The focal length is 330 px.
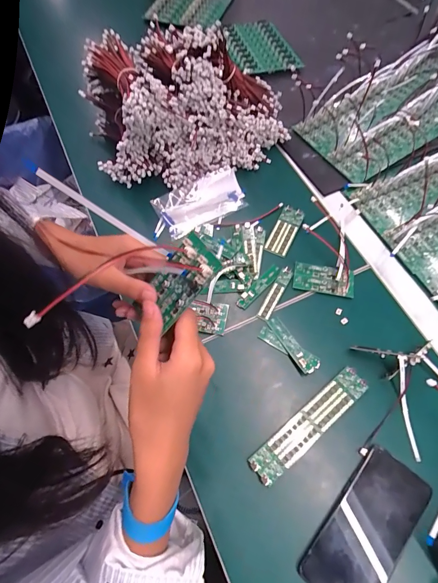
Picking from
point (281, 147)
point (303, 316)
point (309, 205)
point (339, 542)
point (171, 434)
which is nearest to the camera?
point (171, 434)

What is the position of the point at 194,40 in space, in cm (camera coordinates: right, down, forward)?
(-3.4, -34.3, 44.9)

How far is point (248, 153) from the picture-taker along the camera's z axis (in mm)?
540

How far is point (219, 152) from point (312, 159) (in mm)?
164

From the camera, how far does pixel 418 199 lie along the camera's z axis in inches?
20.58

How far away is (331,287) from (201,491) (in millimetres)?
304

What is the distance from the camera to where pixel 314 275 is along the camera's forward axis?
0.467 meters

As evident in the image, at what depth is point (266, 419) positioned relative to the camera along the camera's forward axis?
389mm

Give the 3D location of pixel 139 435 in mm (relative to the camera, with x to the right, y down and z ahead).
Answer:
(-59, 108, 246)

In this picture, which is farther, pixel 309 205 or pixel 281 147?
pixel 281 147

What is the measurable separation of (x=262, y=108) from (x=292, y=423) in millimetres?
480

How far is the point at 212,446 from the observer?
1.247 ft

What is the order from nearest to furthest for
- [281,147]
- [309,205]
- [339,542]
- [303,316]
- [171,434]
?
[171,434] < [339,542] < [303,316] < [309,205] < [281,147]

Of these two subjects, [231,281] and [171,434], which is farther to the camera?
[231,281]

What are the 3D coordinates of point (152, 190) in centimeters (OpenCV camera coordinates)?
(-10.6, -16.2, 52.7)

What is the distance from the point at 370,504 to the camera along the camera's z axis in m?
0.354

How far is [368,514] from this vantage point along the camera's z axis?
351 millimetres

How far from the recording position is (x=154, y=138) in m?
0.494

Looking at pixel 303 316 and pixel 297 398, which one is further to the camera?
pixel 303 316

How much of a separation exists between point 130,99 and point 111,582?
0.515m

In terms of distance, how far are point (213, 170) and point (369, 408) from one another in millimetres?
411

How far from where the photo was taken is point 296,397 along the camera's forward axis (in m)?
0.398

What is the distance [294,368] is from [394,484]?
6.23 inches
